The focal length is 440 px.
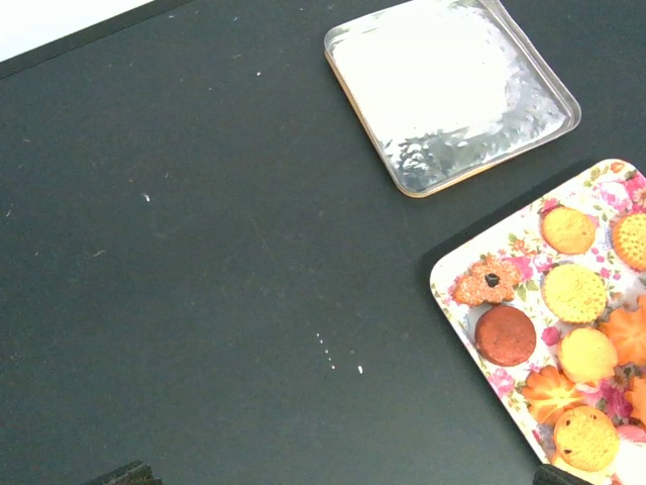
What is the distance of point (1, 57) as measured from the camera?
1.431 ft

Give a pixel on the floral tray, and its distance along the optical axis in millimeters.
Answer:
(530,227), 356 millimeters

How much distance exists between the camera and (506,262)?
34.1 cm

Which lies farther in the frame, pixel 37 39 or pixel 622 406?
pixel 37 39

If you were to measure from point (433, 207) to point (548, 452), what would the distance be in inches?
7.92

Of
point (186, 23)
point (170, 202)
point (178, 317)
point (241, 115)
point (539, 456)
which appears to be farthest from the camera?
point (186, 23)

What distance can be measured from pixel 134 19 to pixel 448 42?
30.9 cm

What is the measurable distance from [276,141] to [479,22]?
23.5 cm

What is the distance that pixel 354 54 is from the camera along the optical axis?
41.6 cm

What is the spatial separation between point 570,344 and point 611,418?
0.061 metres

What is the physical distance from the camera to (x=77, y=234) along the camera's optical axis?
370mm

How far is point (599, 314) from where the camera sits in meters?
0.325

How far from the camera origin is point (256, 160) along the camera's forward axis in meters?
0.387

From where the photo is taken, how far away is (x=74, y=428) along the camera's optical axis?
324 mm

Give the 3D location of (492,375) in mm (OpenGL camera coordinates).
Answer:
(124, -97, -315)

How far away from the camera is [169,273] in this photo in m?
0.358

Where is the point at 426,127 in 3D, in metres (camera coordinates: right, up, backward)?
(0.093, 0.102, -0.389)

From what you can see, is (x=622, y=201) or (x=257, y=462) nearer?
(x=257, y=462)
